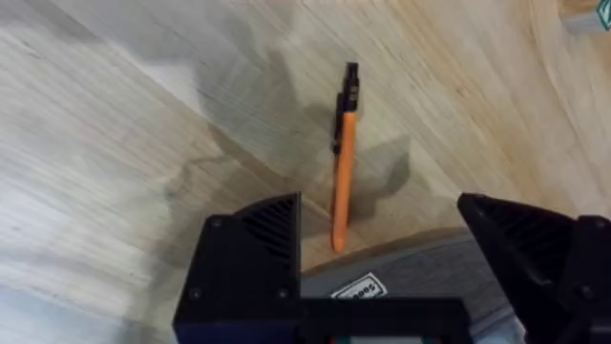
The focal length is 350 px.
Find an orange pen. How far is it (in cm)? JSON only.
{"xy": [348, 96], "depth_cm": 23.9}
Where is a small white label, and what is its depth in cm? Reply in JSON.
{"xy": [366, 288], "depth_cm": 25.9}
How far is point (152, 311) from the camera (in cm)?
23.8
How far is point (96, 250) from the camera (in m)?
0.211
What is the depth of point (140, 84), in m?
0.194
